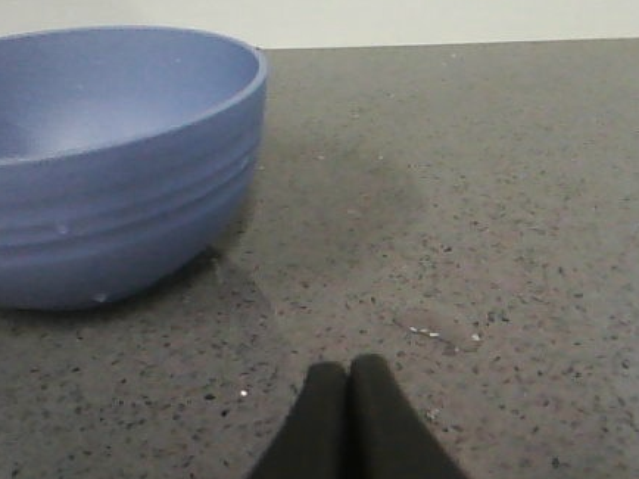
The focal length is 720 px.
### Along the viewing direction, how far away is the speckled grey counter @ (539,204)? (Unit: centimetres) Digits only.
31.3

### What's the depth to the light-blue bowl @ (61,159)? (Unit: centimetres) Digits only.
19.3

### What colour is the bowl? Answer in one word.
Blue

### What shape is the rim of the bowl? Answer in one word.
Round

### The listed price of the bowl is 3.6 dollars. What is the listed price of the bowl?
The listed price of the bowl is 3.6 dollars.

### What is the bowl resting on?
The bowl is resting on a speckled counter.

